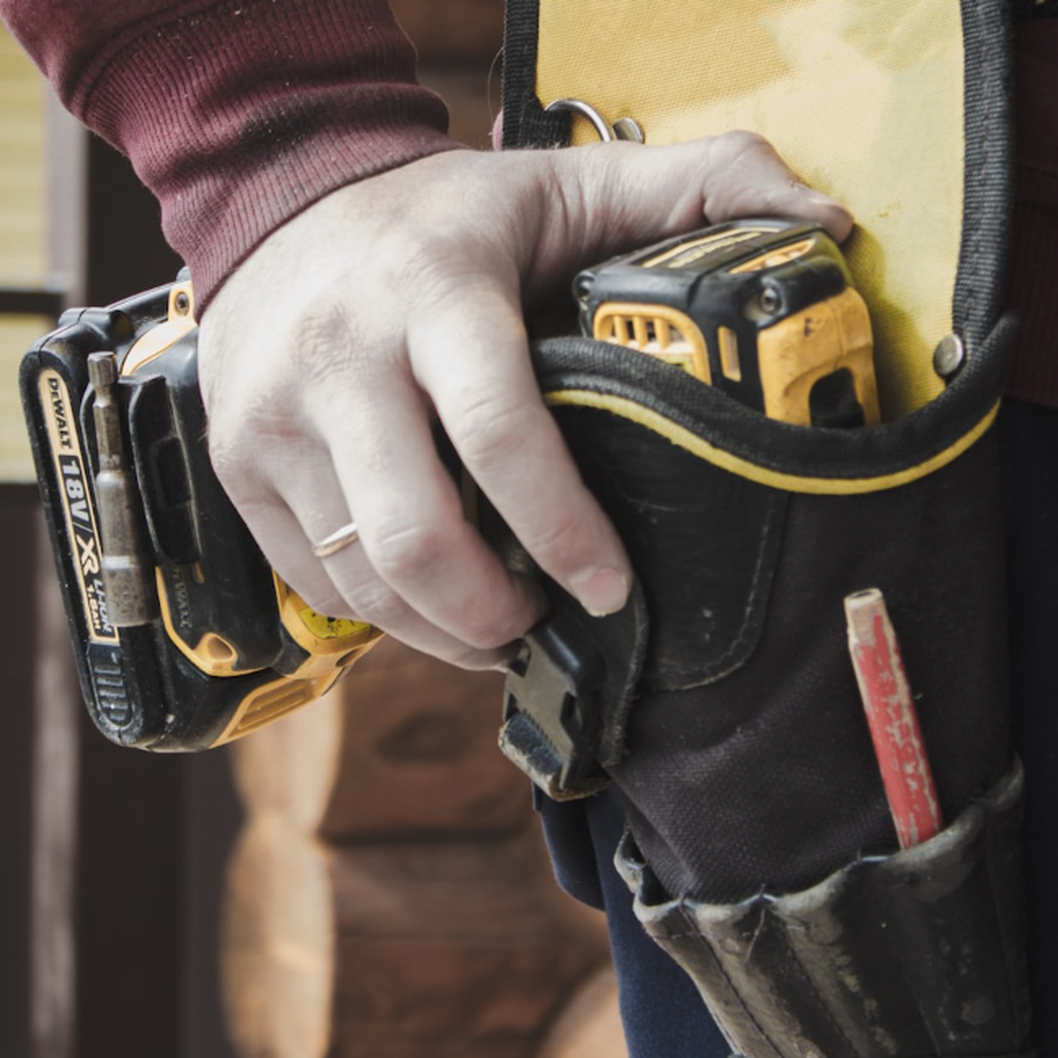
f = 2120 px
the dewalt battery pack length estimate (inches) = 5
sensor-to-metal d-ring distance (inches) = 20
